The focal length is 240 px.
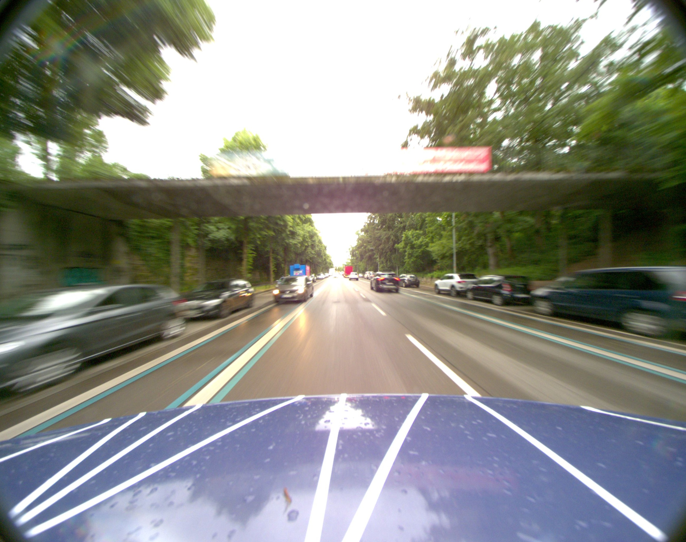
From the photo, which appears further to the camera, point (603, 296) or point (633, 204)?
point (633, 204)

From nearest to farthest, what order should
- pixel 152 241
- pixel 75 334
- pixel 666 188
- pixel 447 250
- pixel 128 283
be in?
pixel 75 334 < pixel 666 188 < pixel 128 283 < pixel 152 241 < pixel 447 250

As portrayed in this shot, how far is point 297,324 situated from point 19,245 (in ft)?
37.9

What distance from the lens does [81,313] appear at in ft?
13.4

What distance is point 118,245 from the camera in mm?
13617

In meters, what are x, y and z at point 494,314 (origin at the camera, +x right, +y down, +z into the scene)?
(6.07, 1.65, 9.73)

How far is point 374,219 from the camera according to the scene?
45.5m

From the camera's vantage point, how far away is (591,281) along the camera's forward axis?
7140 millimetres

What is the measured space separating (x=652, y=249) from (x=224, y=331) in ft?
60.0

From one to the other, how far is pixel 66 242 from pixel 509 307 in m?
20.7

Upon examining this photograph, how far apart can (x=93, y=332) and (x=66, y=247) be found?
35.1 ft

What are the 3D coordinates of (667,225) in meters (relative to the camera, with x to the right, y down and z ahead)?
(18.25, -2.72, 13.62)

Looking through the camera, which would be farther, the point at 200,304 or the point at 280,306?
the point at 280,306

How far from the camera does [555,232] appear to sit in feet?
72.8

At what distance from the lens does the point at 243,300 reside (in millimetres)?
10519

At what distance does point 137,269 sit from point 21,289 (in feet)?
19.2

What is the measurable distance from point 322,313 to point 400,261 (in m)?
35.5

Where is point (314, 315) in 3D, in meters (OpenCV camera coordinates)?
(-1.17, 1.63, 9.31)

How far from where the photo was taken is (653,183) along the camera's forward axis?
31.9 feet

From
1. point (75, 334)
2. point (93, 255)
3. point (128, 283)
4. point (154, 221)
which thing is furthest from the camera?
point (154, 221)

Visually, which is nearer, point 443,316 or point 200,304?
point 200,304

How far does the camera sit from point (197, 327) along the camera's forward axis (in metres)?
8.18

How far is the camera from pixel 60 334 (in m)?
3.68
